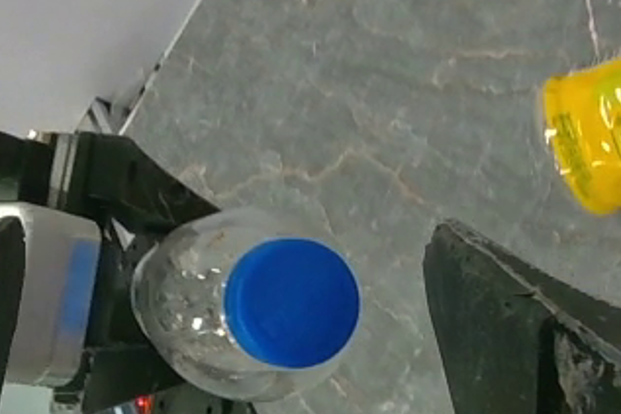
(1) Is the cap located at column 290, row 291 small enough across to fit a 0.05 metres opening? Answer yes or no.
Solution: yes
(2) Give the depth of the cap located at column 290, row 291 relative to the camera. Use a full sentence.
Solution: From where the picture was taken, the cap located at column 290, row 291 is about 6.9 inches away.
